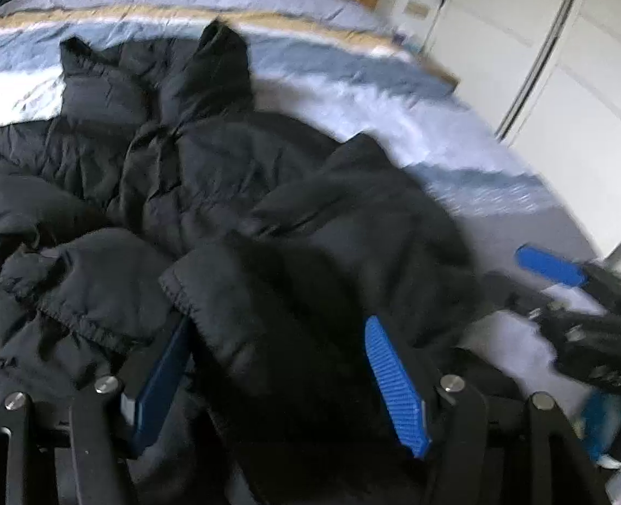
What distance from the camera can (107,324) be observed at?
5.72 inches

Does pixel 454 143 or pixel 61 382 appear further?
pixel 454 143

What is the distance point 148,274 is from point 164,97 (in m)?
0.282

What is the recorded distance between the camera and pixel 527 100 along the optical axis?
1.244 m

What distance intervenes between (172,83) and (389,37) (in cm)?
118.4

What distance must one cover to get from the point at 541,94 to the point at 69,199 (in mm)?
1737

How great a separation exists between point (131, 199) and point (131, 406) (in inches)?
9.66

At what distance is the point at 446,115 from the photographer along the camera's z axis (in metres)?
0.772

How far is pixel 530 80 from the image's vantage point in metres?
1.188

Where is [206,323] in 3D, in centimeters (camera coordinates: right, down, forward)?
(-3.5, 2.5, 10.9)

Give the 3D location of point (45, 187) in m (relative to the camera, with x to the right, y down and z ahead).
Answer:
(-0.192, -0.044, 0.184)

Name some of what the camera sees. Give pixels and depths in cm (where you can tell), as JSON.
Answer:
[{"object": "sleeve cuff", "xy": [241, 299]}, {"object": "white wardrobe", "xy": [584, 26]}, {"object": "black puffer jacket", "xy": [154, 190], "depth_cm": 27.6}]

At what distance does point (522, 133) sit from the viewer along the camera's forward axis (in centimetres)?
131.8

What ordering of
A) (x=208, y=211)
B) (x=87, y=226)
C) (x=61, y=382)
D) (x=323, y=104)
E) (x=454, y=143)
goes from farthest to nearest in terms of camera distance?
(x=454, y=143), (x=323, y=104), (x=208, y=211), (x=87, y=226), (x=61, y=382)

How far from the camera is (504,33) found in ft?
4.044

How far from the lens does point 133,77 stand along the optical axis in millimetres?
343

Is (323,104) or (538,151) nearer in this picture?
(323,104)

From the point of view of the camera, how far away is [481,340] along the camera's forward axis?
32.4cm
